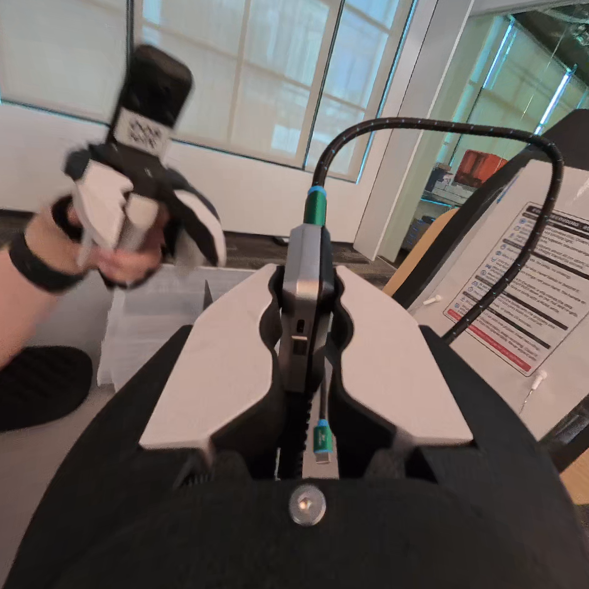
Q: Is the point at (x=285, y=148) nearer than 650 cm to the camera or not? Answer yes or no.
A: yes
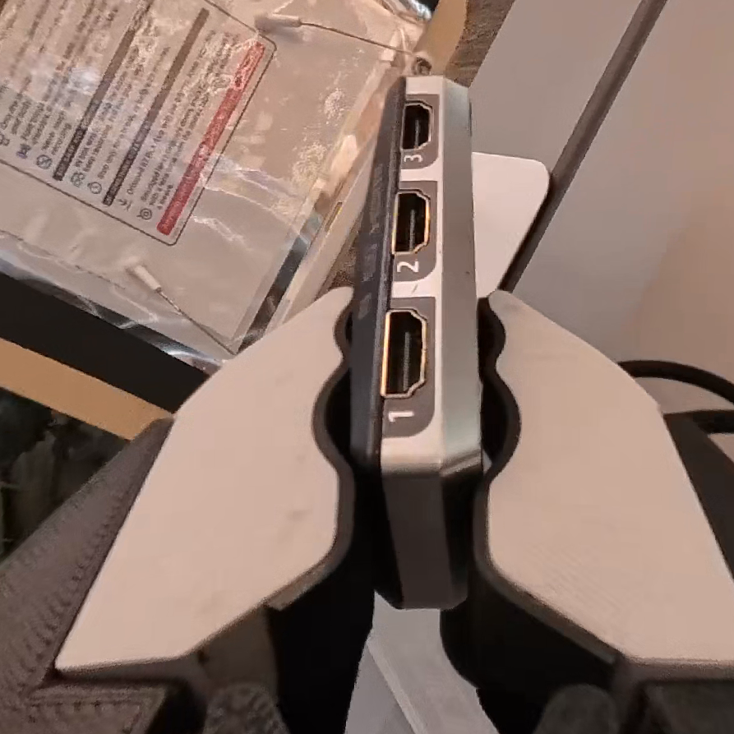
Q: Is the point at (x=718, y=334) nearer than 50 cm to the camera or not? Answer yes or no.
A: yes
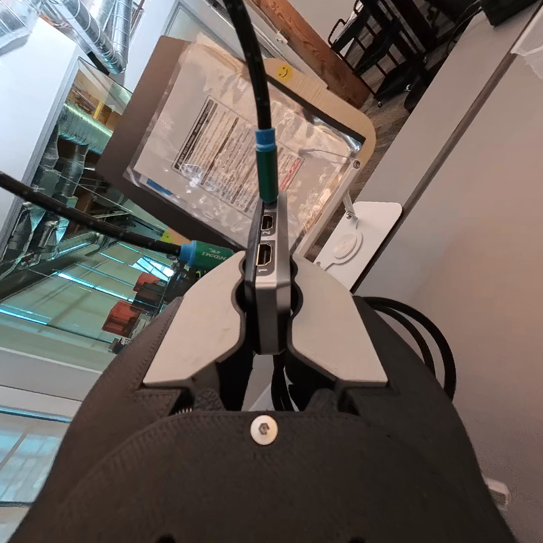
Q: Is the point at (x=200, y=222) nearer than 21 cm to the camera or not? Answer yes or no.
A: no
